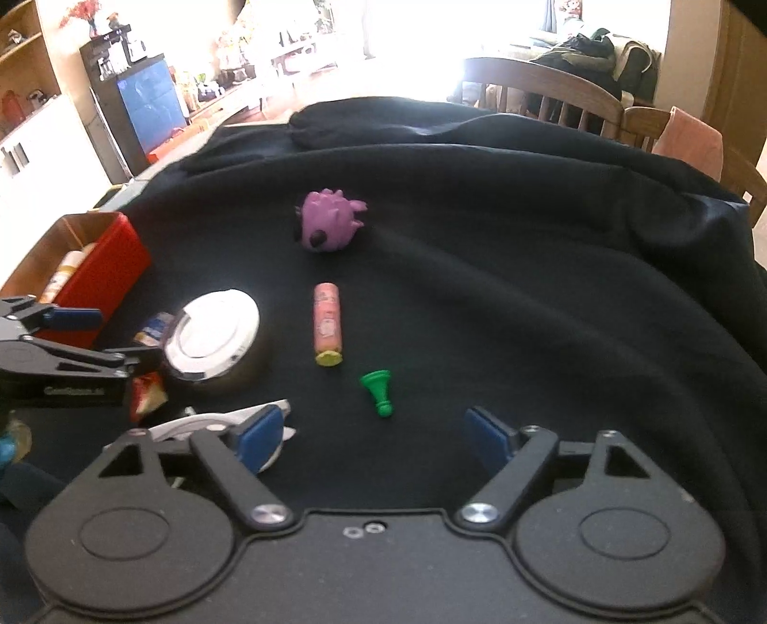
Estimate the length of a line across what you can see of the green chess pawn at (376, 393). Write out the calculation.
Physical size ≈ 2.6 cm
Endpoints: (375, 371), (378, 415)
Size in the image = sqrt((378 - 375)^2 + (415 - 371)^2) = 44 px
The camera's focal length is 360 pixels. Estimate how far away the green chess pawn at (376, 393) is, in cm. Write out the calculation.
Depth = focal length * physical size / size in the image = 360 * 2.6 / 44 = 21.3 cm
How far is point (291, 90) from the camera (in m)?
3.081
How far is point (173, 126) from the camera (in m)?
1.852
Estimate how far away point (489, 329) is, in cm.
22.0
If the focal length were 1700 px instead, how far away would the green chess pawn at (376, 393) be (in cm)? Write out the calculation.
Depth = focal length * physical size / size in the image = 1700 * 2.6 / 44 = 100.5 cm
